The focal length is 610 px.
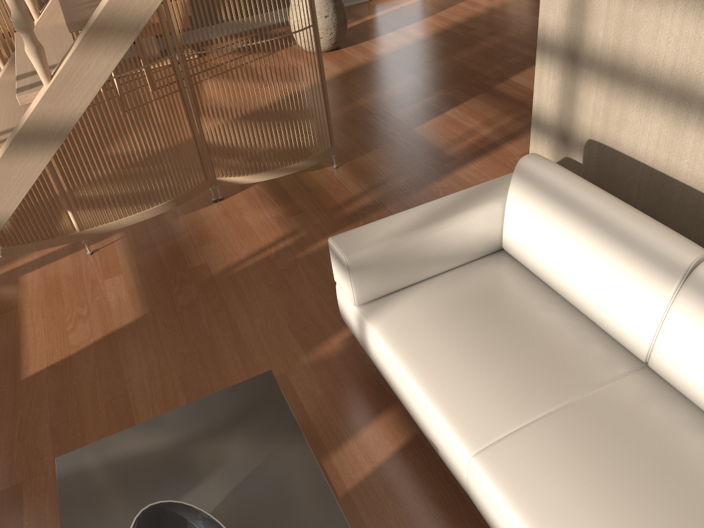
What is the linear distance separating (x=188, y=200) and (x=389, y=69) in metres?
2.36

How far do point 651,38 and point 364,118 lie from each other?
2.51 meters

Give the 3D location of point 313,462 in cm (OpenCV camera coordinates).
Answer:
(-11, 56, 173)

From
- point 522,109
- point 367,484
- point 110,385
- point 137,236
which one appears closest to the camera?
point 367,484

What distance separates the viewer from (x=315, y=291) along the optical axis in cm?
282

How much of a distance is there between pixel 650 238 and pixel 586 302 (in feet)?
1.00

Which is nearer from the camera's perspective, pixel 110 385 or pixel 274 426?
pixel 274 426

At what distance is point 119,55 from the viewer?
183cm

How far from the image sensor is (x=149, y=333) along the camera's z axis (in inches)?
107

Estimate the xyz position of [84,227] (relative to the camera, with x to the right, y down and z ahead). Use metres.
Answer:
(-1.40, -0.19, 3.20)

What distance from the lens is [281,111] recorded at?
179 inches

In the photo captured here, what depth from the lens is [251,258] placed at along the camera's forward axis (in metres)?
3.09

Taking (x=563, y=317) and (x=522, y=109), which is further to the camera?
(x=522, y=109)

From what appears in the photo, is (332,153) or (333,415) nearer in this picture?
(333,415)

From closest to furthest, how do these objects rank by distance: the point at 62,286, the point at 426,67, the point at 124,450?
1. the point at 124,450
2. the point at 62,286
3. the point at 426,67

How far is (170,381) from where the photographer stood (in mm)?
2468

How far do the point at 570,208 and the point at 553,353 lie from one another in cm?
46

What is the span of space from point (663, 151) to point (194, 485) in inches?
72.6

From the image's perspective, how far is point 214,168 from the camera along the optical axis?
3471mm

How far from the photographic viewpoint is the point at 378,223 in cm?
217

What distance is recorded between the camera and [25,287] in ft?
10.2

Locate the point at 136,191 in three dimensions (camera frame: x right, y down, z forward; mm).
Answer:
(-1140, -384, 3226)

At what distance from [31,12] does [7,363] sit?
1484 millimetres
